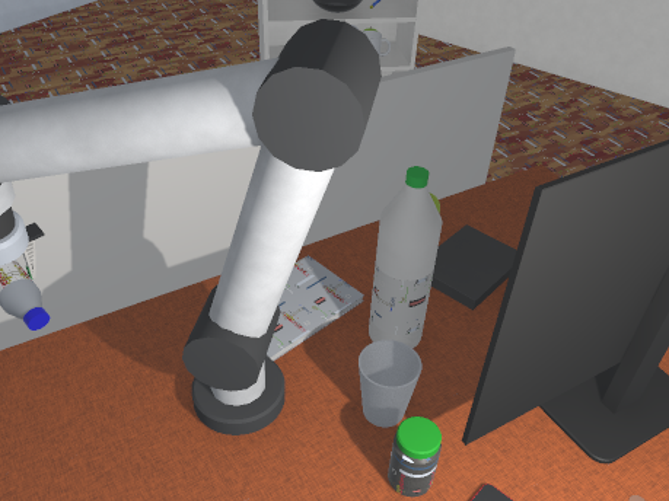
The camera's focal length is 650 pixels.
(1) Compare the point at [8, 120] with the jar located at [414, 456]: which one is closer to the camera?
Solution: point at [8, 120]
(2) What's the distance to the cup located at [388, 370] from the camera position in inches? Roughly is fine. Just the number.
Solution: 37
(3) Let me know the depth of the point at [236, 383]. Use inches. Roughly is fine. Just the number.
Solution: 33
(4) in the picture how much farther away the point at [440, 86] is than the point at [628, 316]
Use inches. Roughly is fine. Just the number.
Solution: 24
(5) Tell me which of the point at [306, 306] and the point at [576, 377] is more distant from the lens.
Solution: point at [306, 306]
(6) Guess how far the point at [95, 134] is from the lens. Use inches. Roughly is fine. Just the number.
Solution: 25
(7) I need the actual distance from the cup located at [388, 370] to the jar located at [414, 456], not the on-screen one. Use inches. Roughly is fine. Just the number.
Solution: 7
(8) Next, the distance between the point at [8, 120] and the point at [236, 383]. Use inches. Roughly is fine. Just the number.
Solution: 16
